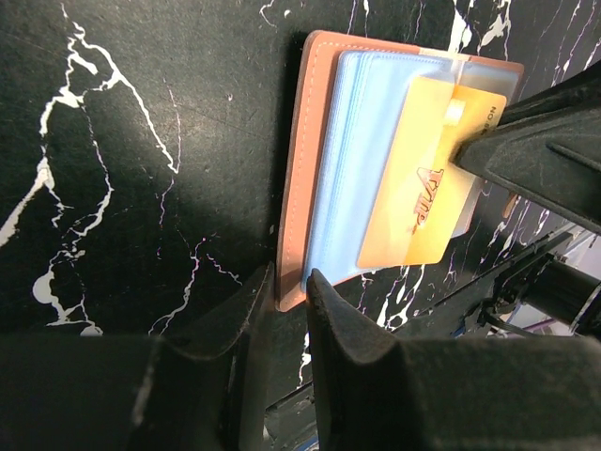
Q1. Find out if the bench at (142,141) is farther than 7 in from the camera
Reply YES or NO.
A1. NO

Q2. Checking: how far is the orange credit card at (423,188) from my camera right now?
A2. 6.4 in

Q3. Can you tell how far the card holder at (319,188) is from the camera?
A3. 5.2 in

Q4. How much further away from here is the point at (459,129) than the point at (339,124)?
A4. 1.4 in

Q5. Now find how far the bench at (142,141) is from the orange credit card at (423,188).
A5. 4.7 in

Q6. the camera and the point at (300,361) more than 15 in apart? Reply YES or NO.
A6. NO

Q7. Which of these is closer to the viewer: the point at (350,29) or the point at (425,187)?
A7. the point at (350,29)

